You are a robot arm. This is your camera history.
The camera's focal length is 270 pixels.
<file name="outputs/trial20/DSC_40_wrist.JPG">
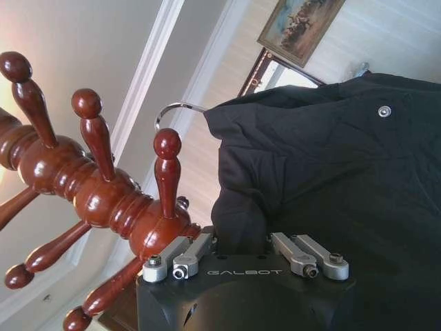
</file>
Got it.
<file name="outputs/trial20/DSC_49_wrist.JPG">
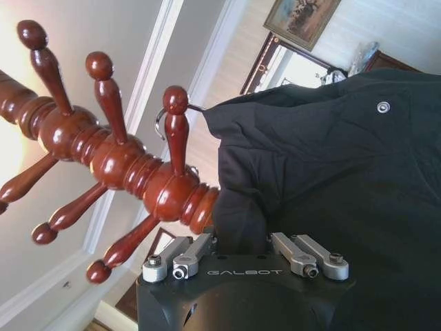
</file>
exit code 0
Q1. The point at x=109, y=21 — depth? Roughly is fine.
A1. 189 centimetres

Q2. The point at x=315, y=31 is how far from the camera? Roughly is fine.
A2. 294 centimetres

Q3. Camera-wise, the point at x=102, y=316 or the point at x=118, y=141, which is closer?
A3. The point at x=118, y=141

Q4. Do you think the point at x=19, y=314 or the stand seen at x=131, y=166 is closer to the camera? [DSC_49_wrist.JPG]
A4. The stand seen at x=131, y=166

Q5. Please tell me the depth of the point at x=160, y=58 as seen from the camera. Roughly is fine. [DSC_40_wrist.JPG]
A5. 247 centimetres

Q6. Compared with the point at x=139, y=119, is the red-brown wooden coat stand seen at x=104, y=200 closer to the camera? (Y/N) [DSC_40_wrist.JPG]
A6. Y

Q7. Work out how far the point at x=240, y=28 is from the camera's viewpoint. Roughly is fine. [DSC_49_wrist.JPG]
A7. 316 centimetres

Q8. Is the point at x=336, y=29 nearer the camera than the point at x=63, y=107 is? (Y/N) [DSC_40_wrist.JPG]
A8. N

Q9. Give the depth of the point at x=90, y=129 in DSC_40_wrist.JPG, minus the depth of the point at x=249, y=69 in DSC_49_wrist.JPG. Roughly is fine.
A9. -296 centimetres

